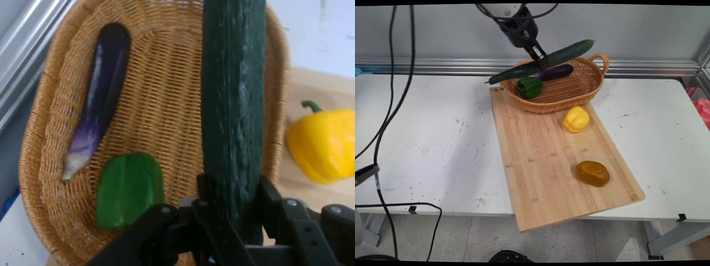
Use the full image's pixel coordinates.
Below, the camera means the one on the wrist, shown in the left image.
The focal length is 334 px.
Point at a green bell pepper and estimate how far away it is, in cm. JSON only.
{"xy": [129, 190], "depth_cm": 34.0}
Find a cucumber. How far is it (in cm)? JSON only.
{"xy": [232, 105], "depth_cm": 15.0}
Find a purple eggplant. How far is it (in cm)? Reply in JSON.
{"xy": [96, 105], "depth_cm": 39.4}
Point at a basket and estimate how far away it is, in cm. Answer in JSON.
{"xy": [171, 99], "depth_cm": 41.8}
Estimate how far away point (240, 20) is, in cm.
14.8
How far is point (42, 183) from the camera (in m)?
0.365
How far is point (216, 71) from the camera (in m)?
0.153
